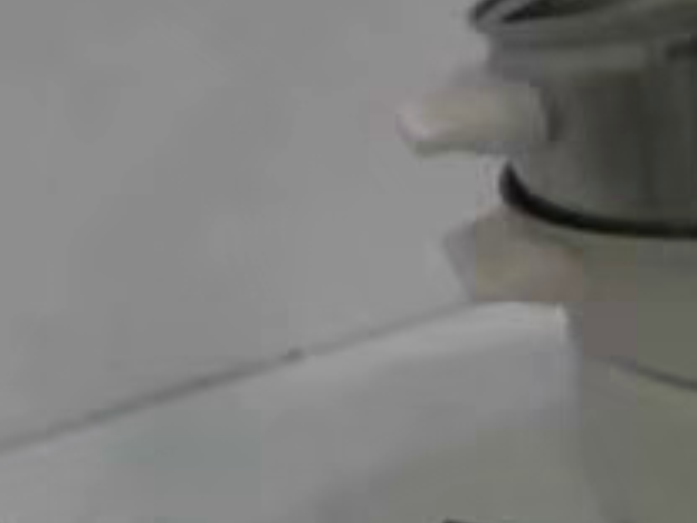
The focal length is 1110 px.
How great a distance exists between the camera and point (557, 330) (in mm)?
701

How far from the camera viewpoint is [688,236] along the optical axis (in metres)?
0.357

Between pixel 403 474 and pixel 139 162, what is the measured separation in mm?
284

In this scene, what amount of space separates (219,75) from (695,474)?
1.389 ft

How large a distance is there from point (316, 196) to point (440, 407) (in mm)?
183

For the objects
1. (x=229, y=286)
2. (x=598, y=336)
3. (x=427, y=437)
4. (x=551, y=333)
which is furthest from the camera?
(x=229, y=286)

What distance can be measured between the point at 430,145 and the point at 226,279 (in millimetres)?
367

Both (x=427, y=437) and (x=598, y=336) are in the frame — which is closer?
(x=598, y=336)

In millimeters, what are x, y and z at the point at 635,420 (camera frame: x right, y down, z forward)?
(101, 58, 422)

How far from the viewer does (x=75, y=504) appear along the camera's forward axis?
64.0 centimetres

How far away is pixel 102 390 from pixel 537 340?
0.295 meters

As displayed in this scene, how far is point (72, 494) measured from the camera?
0.652 metres

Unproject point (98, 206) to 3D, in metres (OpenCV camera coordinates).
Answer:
(-0.168, -0.037, 0.728)

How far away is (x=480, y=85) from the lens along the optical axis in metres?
0.418

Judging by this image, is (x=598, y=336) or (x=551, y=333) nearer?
(x=598, y=336)

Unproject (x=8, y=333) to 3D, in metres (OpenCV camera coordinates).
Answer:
(-0.236, 0.050, 0.740)

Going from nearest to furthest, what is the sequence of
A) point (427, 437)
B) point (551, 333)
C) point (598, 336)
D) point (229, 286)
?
1. point (598, 336)
2. point (427, 437)
3. point (551, 333)
4. point (229, 286)

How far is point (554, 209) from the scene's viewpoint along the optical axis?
41.6cm

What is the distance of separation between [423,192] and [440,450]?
225 millimetres

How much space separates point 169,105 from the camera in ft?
2.359

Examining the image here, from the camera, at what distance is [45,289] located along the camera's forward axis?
73.6 centimetres

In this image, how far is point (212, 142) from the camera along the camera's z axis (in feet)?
2.395
